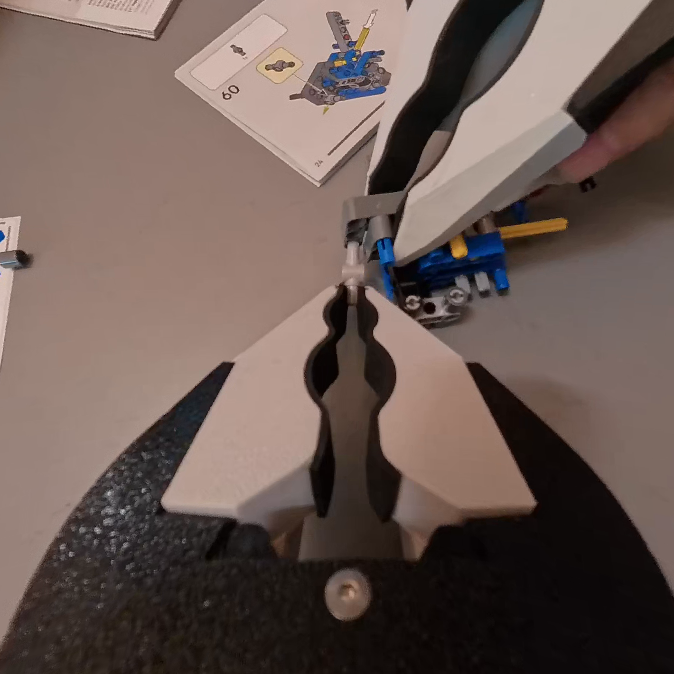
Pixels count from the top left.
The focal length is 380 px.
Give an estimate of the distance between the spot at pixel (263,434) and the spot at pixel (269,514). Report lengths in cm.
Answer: 1.6 centimeters.
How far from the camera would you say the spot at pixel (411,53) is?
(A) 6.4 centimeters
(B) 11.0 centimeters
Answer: B
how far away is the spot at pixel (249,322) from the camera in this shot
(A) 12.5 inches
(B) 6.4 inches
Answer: B
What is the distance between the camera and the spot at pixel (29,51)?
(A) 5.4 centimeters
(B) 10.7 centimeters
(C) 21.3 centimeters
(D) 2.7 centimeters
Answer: C
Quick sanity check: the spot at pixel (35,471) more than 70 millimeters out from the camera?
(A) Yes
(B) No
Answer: A
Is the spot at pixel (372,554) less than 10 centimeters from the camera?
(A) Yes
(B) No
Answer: B
